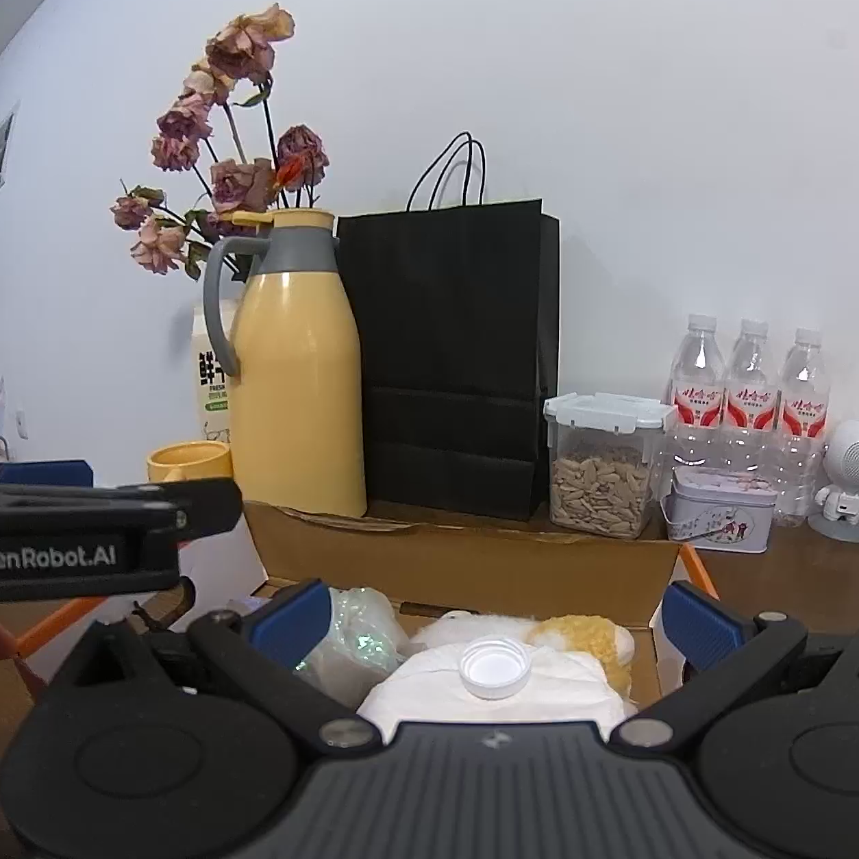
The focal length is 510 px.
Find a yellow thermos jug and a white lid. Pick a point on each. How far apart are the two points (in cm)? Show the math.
Yellow thermos jug: at (290, 356), depth ≈ 41.9 cm
White lid: at (620, 415), depth ≈ 44.9 cm
Difference across the image ≈ 29.9 cm
Depth difference = 44.9 - 41.9 = 3.0 cm
Total distance = sqrt(difference across the image^2 + depth difference^2) = sqrt(29.9^2 + 3.0^2) = 30.1 cm
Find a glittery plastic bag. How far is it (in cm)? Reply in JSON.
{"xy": [362, 650], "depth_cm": 20.7}
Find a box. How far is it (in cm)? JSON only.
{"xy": [434, 560], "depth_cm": 34.1}
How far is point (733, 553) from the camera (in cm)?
45.7
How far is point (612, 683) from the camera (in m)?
0.213
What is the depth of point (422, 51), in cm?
52.0
